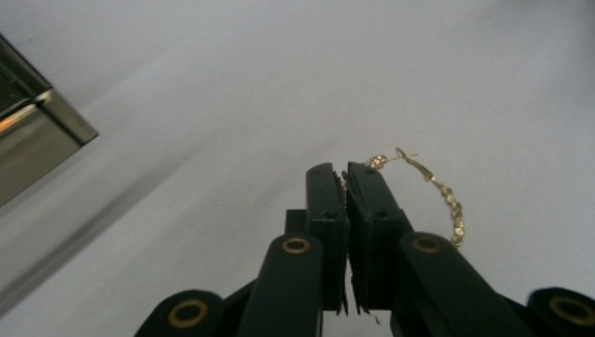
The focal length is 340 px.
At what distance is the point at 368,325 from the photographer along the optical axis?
0.444ft

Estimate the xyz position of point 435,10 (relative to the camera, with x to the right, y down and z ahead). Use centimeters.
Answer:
(9.0, -10.3, 21.6)

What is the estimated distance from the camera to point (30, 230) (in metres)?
0.146

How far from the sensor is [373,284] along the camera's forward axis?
0.074 metres

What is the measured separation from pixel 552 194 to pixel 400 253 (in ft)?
0.471

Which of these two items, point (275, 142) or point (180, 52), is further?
point (180, 52)

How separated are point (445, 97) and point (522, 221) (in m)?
0.076

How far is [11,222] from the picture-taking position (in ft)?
0.482

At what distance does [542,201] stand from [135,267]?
0.627ft

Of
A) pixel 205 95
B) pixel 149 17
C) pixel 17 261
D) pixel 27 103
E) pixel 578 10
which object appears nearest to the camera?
pixel 27 103

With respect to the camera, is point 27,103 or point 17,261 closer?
point 27,103

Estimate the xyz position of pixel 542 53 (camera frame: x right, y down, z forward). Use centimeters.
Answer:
(15.2, -7.1, 20.4)

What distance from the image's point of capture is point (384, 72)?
19.2 cm

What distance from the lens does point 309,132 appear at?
0.566ft

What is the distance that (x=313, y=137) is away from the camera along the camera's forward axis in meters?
0.171

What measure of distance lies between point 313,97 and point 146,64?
93 millimetres

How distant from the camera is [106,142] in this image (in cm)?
16.5
